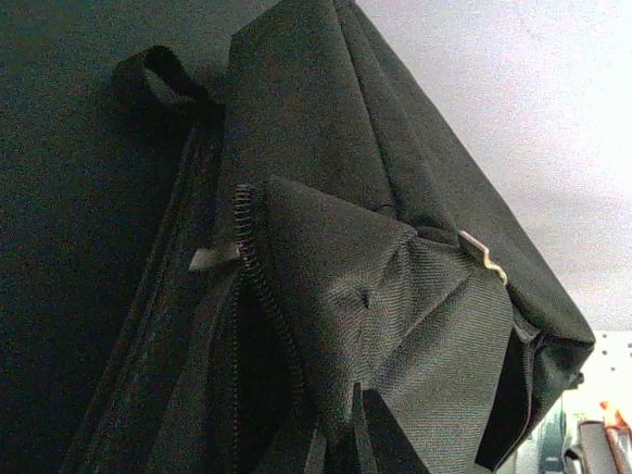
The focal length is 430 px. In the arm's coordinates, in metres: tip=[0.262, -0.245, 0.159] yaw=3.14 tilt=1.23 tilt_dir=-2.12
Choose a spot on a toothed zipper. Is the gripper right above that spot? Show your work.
Toothed zipper: at (248, 228)
Spot straight below the gripper: (36, 442)
Gap right in the picture ≈ -0.017 m (measured in the arm's xy plane; from this camera angle, the point appears right of the landing spot)
Gap up in the picture ≈ 0.046 m
Picture right, in the arm's axes = (cos(yaw), sin(yaw)) = (cos(3.14), sin(3.14)) = (-1.000, 0.002)
Picture up, in the arm's axes = (-sin(yaw), cos(yaw)) = (-0.002, -1.000)
Move = gap right × picture right + gap up × picture up = -0.017 × (-1.000, 0.002) + 0.046 × (-0.002, -1.000) = (0.017, -0.046) m
Goal = tip + move = (0.262, -0.245) + (0.017, -0.046) = (0.279, -0.291) m
Distance to move = √(0.017² + (-0.046)²) = 0.049 m
Lined up (within 0.02 m)? 0.049 ≥ 0.02, so no
